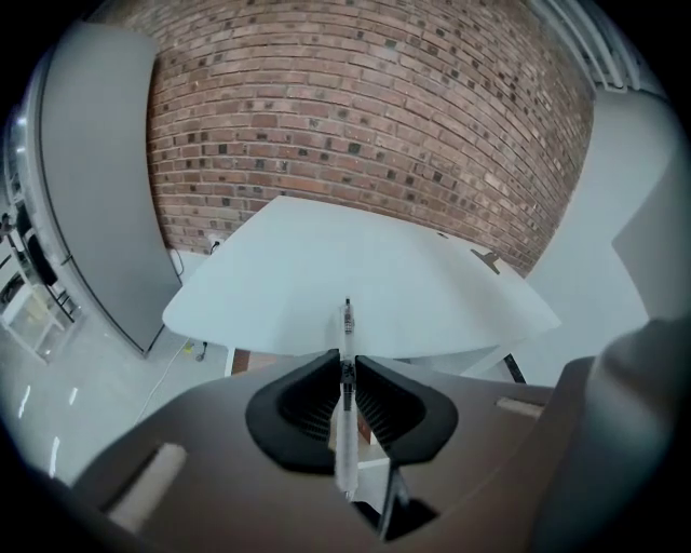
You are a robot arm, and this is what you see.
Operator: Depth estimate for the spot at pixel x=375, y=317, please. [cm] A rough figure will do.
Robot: About 23 cm from the camera.
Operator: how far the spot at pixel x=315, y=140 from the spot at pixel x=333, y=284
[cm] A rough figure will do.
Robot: Straight line: 58 cm.
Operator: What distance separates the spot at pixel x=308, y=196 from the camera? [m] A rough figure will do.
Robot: Somewhere near 0.64 m.
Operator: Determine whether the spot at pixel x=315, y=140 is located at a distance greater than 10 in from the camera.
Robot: Yes.
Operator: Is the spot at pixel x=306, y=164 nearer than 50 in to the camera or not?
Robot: Yes.
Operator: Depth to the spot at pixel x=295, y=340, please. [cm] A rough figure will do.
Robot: Approximately 17 cm.
